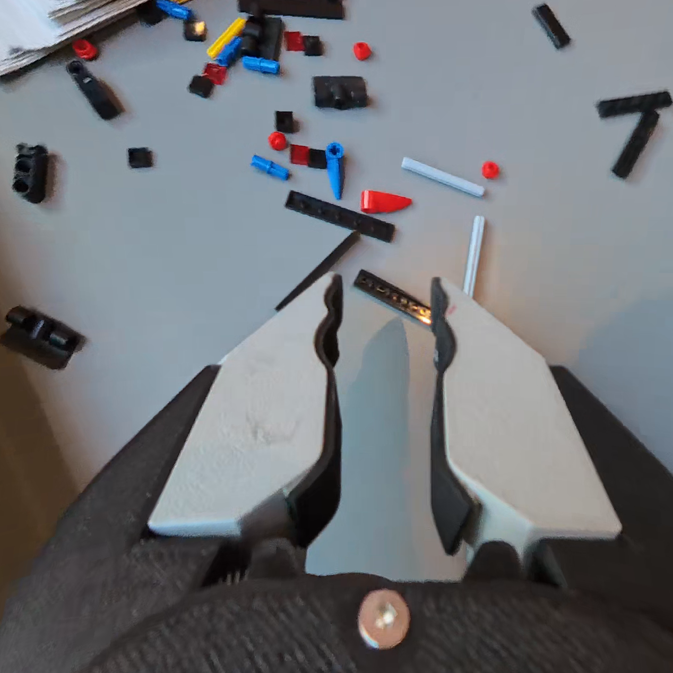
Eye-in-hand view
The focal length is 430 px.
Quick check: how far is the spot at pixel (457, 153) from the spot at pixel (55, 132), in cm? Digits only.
17.3
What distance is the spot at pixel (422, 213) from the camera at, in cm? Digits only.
18.8
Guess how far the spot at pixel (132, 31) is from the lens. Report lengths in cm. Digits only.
19.7
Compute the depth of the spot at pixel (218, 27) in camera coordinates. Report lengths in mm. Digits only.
198
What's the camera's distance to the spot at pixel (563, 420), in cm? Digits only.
7.6
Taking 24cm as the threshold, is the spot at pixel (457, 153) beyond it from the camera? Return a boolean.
False
